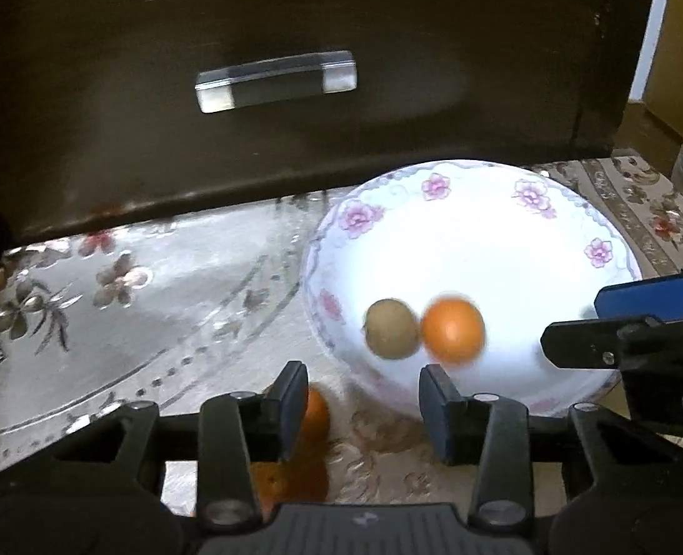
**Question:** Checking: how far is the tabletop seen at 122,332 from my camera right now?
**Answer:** From the viewpoint of this photo, the tabletop seen at 122,332 is 25.1cm away.

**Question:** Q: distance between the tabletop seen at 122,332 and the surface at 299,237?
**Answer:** The segment joining the tabletop seen at 122,332 and the surface at 299,237 has a length of 12.4cm.

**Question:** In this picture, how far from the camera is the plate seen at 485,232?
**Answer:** The plate seen at 485,232 has a depth from the camera of 27.5cm.

